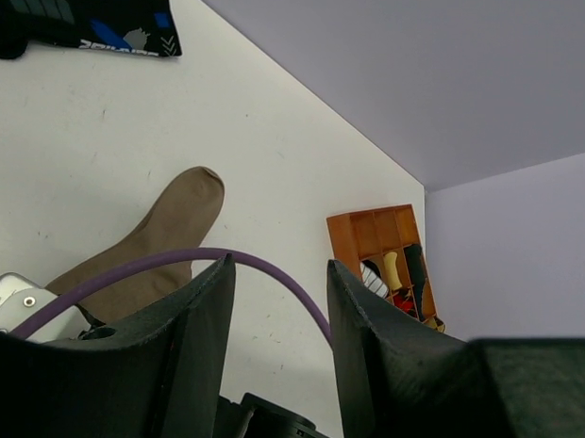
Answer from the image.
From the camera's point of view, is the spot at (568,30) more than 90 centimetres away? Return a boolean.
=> False
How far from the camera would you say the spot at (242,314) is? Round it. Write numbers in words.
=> Fifty-two centimetres
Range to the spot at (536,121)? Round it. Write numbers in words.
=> Seventy-three centimetres
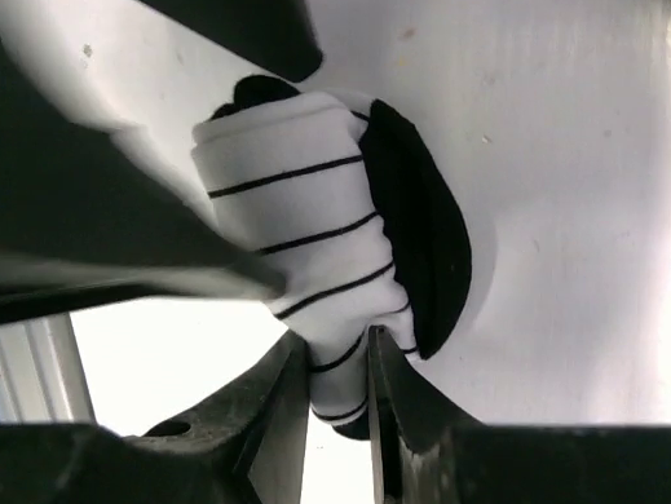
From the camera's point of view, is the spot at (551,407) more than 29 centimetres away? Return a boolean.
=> False
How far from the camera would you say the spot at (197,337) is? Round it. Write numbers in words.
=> Twenty centimetres
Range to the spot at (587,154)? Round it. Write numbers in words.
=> Twelve centimetres
